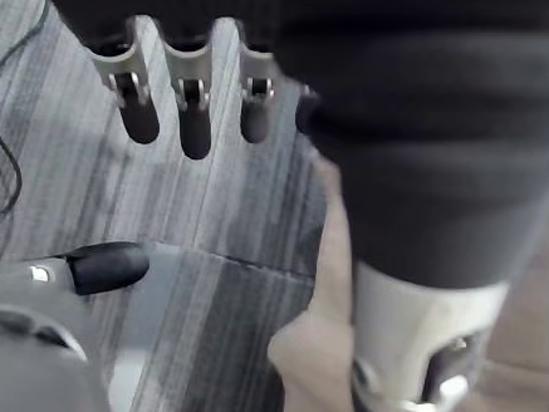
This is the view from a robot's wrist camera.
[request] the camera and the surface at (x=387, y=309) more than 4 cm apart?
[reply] yes
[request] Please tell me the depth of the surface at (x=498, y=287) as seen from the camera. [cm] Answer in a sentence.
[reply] The distance between the lens and the surface at (x=498, y=287) is 6.7 cm.
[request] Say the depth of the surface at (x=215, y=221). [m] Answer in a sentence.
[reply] In camera coordinates, the surface at (x=215, y=221) has a depth of 0.615 m.
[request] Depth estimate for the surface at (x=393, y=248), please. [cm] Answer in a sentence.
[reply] The camera is separated from the surface at (x=393, y=248) by 6.6 cm.
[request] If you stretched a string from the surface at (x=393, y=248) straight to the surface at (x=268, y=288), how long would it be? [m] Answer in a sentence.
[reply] Measured in 3D, the distance from the surface at (x=393, y=248) to the surface at (x=268, y=288) is 0.583 m.
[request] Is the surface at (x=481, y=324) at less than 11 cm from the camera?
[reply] yes
